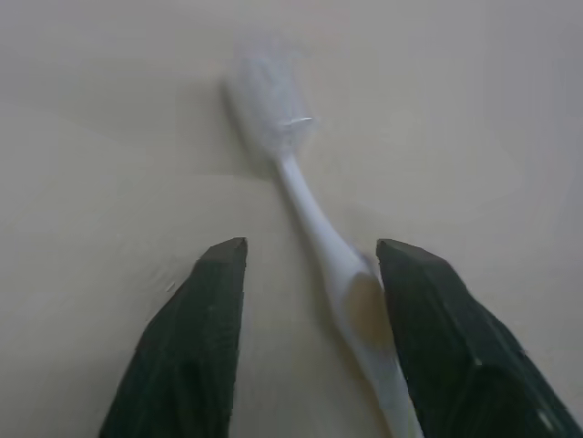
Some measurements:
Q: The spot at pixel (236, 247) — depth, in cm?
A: 9.4
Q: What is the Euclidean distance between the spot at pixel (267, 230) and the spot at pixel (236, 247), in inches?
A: 0.7
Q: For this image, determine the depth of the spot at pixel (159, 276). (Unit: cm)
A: 9.9
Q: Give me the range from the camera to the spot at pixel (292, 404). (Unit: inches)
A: 3.5
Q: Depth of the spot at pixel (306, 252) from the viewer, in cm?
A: 10.6
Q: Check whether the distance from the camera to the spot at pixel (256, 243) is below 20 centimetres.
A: yes
